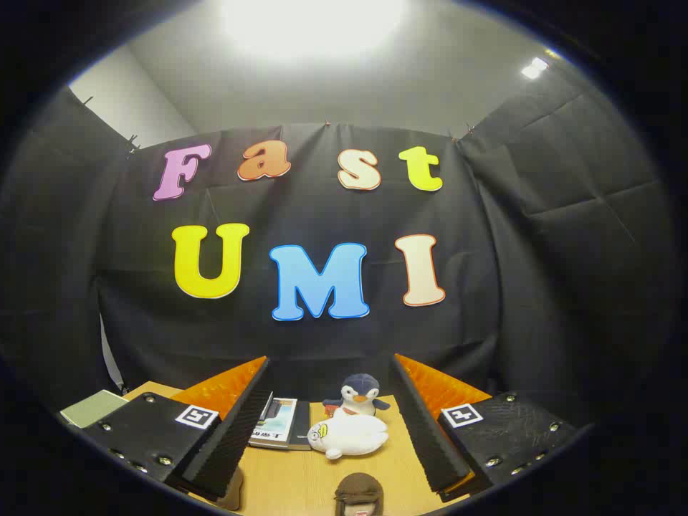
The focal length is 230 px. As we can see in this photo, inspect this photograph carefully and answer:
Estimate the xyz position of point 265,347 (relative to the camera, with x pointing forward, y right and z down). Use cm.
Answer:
(75.2, -27.9, 36.9)

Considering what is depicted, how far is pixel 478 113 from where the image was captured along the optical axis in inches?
66.11

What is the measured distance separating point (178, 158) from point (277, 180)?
64.1 cm

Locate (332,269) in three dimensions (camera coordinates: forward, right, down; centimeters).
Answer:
(83.2, -4.2, 4.5)

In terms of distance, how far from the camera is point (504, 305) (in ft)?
2.59

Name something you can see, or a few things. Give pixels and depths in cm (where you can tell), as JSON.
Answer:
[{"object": "thin book", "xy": [276, 423], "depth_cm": 45.0}, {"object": "white plush seal", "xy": [349, 436], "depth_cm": 37.2}, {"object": "dark blue penguin plush", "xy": [359, 393], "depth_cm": 49.5}, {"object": "brown shoe", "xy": [359, 494]}]

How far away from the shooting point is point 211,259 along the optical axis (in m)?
0.80

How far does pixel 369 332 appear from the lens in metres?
0.80

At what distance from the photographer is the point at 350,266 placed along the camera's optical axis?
0.84 metres

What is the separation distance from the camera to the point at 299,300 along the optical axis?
2.652ft

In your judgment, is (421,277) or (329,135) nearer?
(421,277)

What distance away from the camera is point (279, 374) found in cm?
73.4

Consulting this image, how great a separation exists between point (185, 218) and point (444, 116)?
2483 mm

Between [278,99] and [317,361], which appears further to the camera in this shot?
[278,99]

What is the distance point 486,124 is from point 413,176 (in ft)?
1.92

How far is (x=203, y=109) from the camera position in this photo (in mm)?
1865

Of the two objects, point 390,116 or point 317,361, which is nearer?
point 317,361

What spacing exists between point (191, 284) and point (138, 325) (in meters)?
0.39
